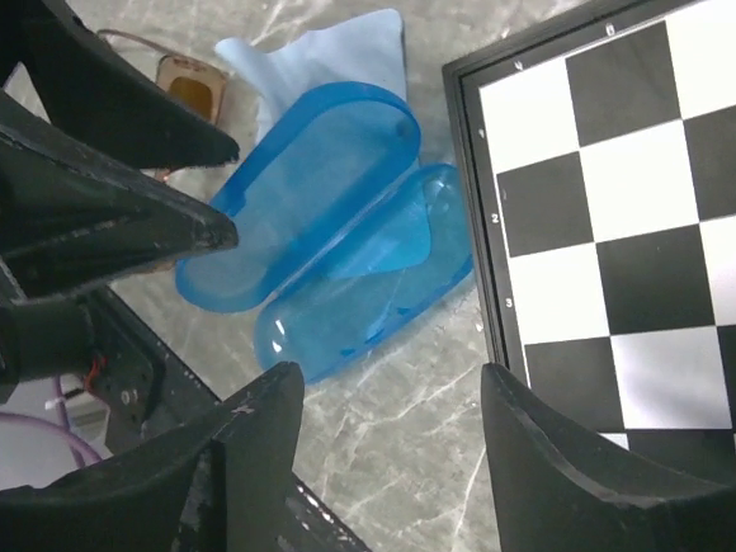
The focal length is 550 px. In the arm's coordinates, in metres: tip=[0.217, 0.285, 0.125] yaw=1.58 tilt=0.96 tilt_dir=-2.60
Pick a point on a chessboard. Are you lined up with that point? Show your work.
Chessboard: at (696, 138)
Going straight down, the gripper lands at: (529, 331)
Gap right in the image ~ 0.059 m
Gap up in the image ~ 0.069 m
Image right, in the arm's axes = (cos(yaw), sin(yaw)) = (cos(1.58), sin(1.58)) = (-0.009, 1.000)
Image up, in the arm's axes = (-sin(yaw), cos(yaw)) = (-1.000, -0.009)
Move = gap right * image right + gap up * image up = 0.059 * (-0.009, 1.000) + 0.069 * (-1.000, -0.009) = (-0.070, 0.058) m
New position = tip + move = (0.217, 0.285) + (-0.070, 0.058) = (0.147, 0.343) m
Length of the move = sqrt((-0.070)**2 + 0.058**2) = 0.091 m
Lined up (within 0.02 m)? 0.091 >= 0.02, so no
